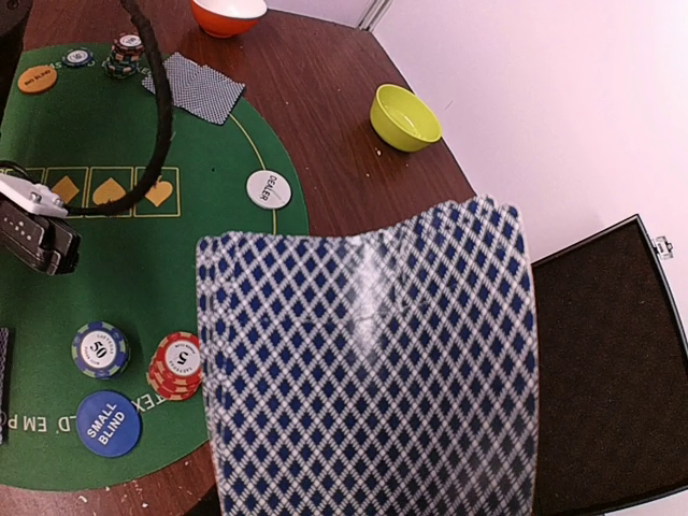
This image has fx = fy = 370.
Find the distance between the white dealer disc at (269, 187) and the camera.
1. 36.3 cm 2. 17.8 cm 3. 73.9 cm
1.

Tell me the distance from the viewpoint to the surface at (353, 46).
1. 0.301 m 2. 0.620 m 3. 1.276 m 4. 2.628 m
2.

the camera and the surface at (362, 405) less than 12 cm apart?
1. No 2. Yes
2.

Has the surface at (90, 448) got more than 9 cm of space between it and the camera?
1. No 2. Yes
2.

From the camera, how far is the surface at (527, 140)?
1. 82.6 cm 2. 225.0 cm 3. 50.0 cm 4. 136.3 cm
3.

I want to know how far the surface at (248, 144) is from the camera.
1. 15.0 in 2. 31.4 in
1.

